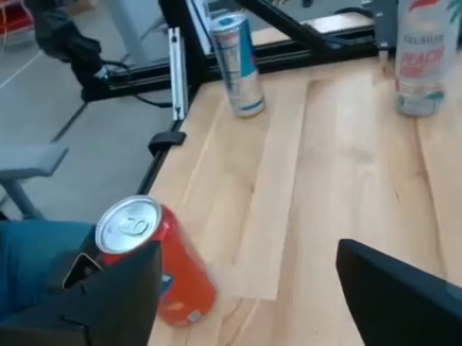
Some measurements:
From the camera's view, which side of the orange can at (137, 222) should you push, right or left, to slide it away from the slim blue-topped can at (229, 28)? Right
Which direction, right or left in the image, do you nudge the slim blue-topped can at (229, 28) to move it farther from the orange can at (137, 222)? Right
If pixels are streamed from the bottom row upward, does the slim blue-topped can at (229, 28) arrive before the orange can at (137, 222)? No
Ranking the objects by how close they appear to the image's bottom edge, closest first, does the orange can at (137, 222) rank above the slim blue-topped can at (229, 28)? Yes
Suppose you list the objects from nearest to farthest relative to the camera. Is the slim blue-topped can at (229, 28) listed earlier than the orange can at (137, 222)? No
